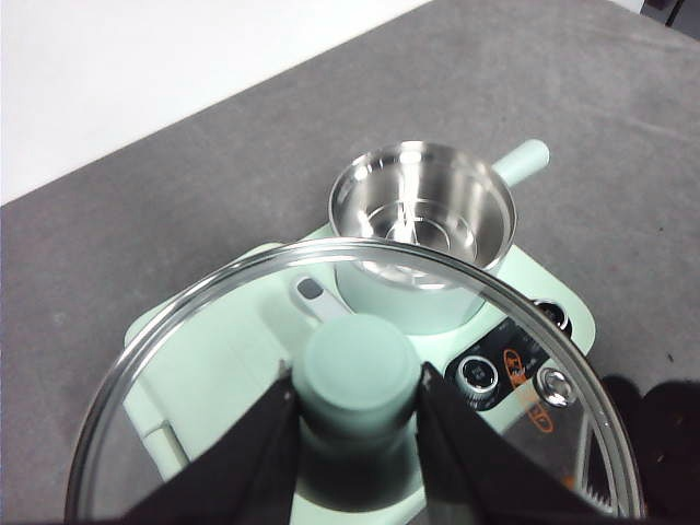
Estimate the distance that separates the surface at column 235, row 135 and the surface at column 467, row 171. ~36.4 centimetres
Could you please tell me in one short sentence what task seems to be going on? The gripper seems to be moving a clear lid, either placing it or taking it away.
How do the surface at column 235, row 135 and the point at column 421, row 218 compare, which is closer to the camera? Pretty sure it's the point at column 421, row 218.
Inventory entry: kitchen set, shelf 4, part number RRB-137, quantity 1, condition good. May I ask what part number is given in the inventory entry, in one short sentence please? The part number is RRB-137.
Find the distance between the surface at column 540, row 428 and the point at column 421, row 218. About 20.3 centimetres.
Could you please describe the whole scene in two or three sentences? A clear round lid with a pale green knob is held close to the camera by dark gripper fingers. Beyond it, a shiny metal pan with a pale green outside and handle rests on a pale green appliance with control knobs. The appliance sits on a dark grey surface, with a white area at the upper left.
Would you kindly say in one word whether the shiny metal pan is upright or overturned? Upright
